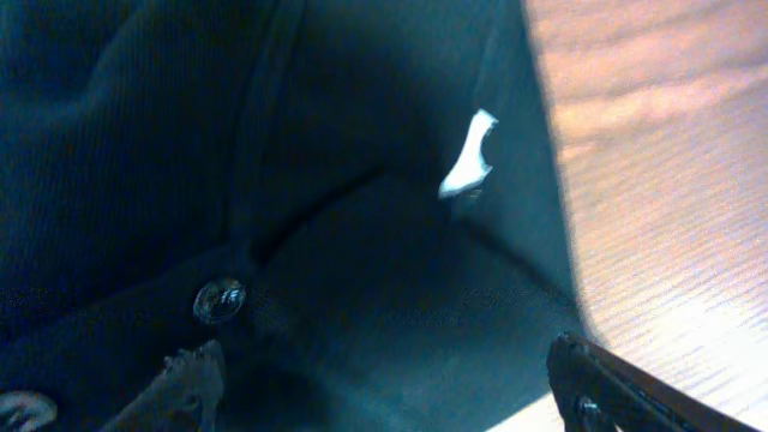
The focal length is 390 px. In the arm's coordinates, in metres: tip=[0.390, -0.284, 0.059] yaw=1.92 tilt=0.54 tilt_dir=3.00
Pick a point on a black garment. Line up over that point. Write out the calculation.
Black garment: pixel (233, 148)
Spot straight below the gripper: (340, 301)
Gap right in the picture ≈ -0.042 m
Gap up in the picture ≈ 0.060 m
Picture right, in the arm's axes = (cos(yaw), sin(yaw)) = (cos(1.92), sin(1.92)) = (-0.342, 0.940)
Picture up, in the arm's axes = (-sin(yaw), cos(yaw)) = (-0.940, -0.342)
Move = gap right × picture right + gap up × picture up = -0.042 × (-0.342, 0.940) + 0.060 × (-0.940, -0.342) = (-0.042, -0.060) m
Target = tip + move = (0.390, -0.284) + (-0.042, -0.060) = (0.348, -0.344) m
Length of the move = √((-0.042)² + (-0.060)²) = 0.073 m
Lined up before the move (within 0.02 m)? 0.073 ≥ 0.02, so no
